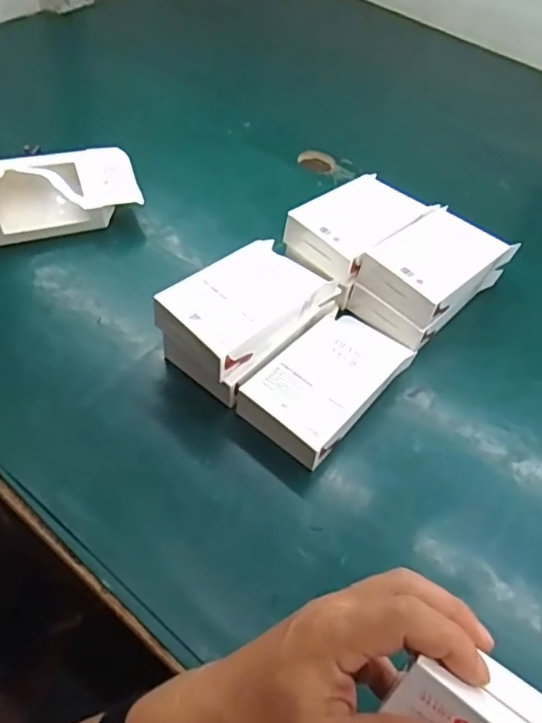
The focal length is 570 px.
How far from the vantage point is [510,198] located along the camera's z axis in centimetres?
105.5

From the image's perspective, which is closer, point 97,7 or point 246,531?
point 246,531

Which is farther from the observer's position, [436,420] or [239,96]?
[239,96]

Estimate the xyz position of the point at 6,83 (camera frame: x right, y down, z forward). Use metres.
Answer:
(-0.501, -0.525, 1.078)

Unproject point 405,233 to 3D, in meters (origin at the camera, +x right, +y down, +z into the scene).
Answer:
(0.148, -0.140, 0.626)

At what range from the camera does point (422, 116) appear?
1172 mm

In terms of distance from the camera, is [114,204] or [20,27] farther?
[20,27]

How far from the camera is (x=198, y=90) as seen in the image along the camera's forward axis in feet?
3.959

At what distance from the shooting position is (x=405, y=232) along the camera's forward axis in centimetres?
62.5

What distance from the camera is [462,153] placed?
3.735 ft

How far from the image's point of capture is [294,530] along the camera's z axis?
1.618 ft

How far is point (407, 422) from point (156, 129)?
3.104ft

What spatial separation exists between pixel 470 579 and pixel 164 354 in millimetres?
353

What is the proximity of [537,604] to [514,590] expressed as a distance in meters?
0.021

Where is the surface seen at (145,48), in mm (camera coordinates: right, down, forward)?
(-255, -637, 1160)

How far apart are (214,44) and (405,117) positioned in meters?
0.423

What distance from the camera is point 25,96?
110.8 centimetres

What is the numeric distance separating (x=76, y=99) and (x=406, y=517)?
107.2cm

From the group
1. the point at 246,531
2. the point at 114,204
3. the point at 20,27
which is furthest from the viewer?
the point at 20,27

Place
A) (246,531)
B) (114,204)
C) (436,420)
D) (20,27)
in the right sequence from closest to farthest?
1. (246,531)
2. (436,420)
3. (114,204)
4. (20,27)

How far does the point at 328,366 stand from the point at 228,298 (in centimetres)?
11.7

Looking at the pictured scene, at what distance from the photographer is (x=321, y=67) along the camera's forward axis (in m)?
1.191

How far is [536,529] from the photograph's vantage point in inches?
19.78
